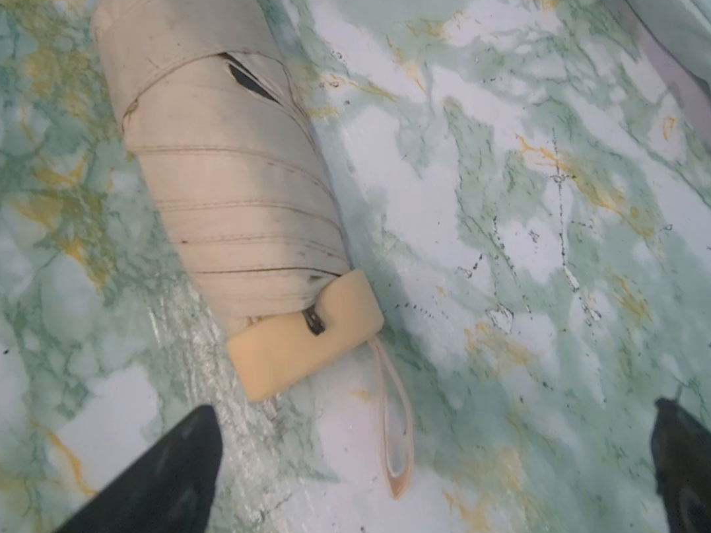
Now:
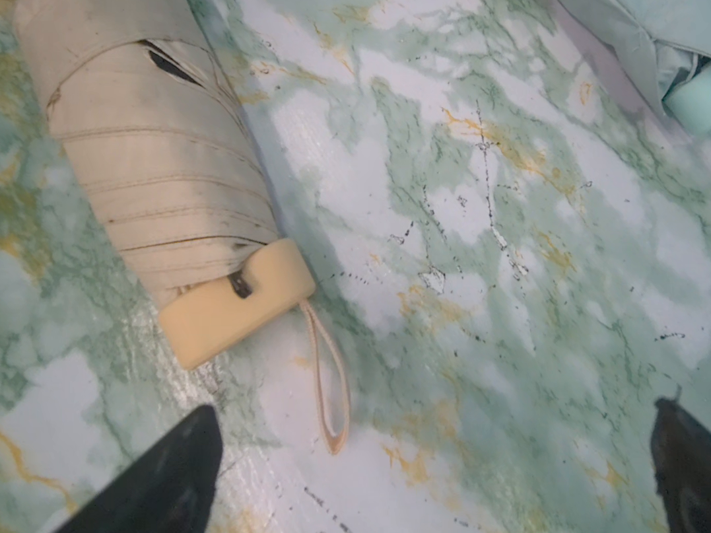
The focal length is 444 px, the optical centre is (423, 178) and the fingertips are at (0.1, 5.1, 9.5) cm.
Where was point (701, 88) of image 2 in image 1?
out of view
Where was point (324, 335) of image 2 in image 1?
[392, 373]
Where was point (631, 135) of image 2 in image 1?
out of view
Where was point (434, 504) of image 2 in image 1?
out of view
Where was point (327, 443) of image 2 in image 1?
[388, 484]
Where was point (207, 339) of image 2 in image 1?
[278, 373]
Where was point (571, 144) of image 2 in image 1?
[651, 182]
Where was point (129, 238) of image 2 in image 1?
[202, 262]
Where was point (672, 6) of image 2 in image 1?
out of view
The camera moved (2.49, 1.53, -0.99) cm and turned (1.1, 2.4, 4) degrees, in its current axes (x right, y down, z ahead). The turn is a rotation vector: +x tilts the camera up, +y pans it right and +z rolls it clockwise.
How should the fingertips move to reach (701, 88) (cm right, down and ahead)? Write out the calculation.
Match in image 1: out of view, so can't triangulate
Estimated depth ≈ 20.3 cm
Right of the camera ≈ 12.6 cm
Down from the camera ≈ -3.8 cm
Offset = (right, down, depth) - fingertips = (12.6, -3.8, 20.3) - (0.1, 5.1, 9.5) = (12.5, -8.9, 10.8) cm
Between the fingers? no
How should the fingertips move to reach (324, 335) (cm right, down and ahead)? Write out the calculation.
Match in image 1: (392, 373)
Lens distortion: small
Corrected for the turn = (392, 373) rotated by (-1.1, -2.4, -4) degrees = (387, 386)
Shift in x = 387 - 324 = 63 px
Pixels from centre = 387 - 423 = -36 px
Depth = (focal length · move right - pixels from centre · move ahead) / shift = (444 · 2.49 - (-36) · (-0.99)) / 63 = (1105.56 - 35.64) / 63 = 1069.92 / 63 = 17.0 cm
Right of the camera ≈ -3.8 cm
Down from the camera ≈ 5.6 cm
Offset = (right, down, depth) - fingertips = (-3.8, 5.6, 17.0) - (0.1, 5.1, 9.5) = (-3.9, 0.5, 7.5) cm
Between the fingers? no
